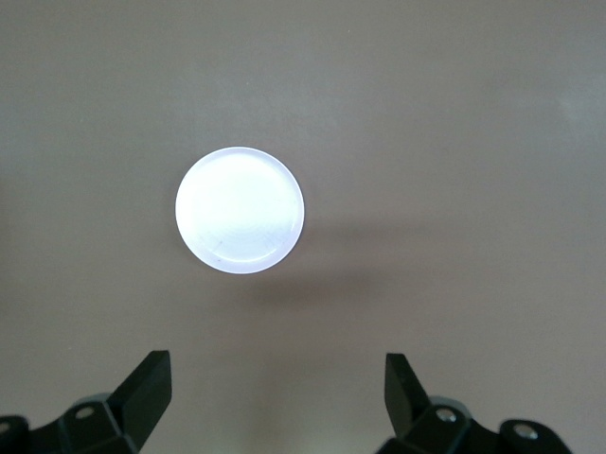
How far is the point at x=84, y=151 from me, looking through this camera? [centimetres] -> 52.2 centimeters
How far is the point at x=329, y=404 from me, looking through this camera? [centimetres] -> 60.5 centimeters
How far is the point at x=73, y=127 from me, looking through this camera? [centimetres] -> 51.6 centimeters
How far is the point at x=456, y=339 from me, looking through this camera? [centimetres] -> 59.7 centimeters
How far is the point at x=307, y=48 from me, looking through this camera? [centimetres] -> 51.4 centimeters
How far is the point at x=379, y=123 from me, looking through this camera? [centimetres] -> 53.7 centimeters
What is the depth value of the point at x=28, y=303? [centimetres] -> 55.3 centimeters
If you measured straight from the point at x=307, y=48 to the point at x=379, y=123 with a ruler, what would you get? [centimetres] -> 14.7 centimeters
